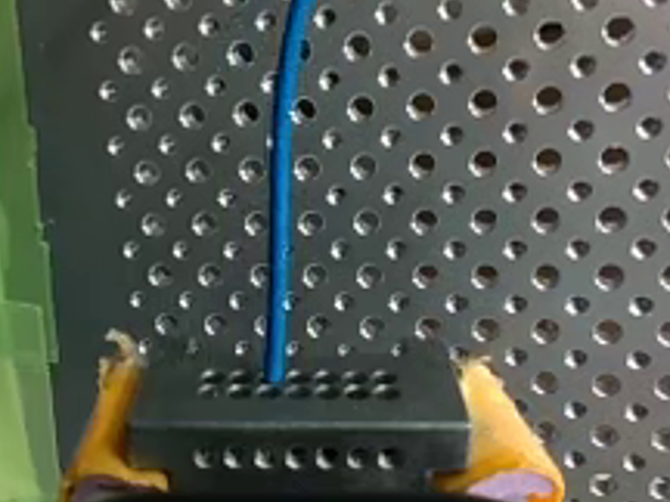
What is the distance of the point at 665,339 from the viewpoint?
32.3 centimetres

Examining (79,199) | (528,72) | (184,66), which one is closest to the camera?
(528,72)

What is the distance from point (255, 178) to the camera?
0.330 meters

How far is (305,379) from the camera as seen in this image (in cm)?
12.0

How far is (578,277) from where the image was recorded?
0.320m

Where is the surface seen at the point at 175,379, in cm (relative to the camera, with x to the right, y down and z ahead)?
(-2.1, 1.7, 11.9)

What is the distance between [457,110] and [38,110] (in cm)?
15.0

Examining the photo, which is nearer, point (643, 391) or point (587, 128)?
point (587, 128)

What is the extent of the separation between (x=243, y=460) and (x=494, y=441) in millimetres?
31

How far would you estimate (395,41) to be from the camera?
12.01 inches

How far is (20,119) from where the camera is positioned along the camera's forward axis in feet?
1.110

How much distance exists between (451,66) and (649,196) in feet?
0.251

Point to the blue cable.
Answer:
[286,153]

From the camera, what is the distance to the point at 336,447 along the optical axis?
11.0 centimetres

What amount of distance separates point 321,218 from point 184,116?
60 millimetres

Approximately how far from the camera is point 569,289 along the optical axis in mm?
321

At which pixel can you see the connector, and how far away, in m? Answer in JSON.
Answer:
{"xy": [305, 401], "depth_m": 0.114}

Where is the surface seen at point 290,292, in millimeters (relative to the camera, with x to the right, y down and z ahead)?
(-16, 15, 341)

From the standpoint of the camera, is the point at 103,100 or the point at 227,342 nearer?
the point at 103,100
